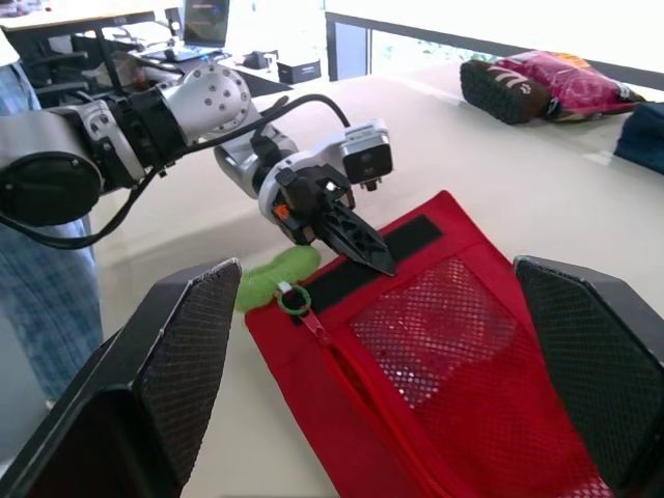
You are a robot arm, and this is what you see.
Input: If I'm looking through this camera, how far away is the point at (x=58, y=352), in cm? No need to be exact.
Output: 81
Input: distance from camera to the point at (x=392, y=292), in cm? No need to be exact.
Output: 28
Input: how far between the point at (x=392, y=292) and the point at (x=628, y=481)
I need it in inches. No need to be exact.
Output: 8
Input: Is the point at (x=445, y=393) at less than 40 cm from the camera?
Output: Yes
